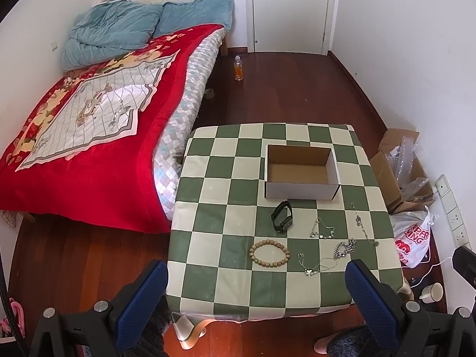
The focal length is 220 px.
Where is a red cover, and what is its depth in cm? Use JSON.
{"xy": [106, 185], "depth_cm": 55.4}
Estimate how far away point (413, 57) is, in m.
0.743
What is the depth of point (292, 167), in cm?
57.0
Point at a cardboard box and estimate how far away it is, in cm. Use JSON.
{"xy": [297, 172], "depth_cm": 56.3}
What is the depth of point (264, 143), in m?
0.623
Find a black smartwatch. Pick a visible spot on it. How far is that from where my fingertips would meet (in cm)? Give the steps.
Where the fingertips would meet: at (254, 253), depth ≈ 13.1 cm
Black smartwatch: at (280, 227), depth ≈ 45.9 cm
Ahead = object depth − fingertip depth = 45.9 − 13.1 = 32.8 cm
Right of the fingertips ≈ 5.4 cm
Down from the fingertips ≈ 3.1 cm
Distance = √(ahead² + right² + down²) = √(32.8² + 5.4² + 3.1²) = 33.4 cm
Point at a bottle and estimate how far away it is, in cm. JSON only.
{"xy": [239, 74], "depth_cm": 157.4}
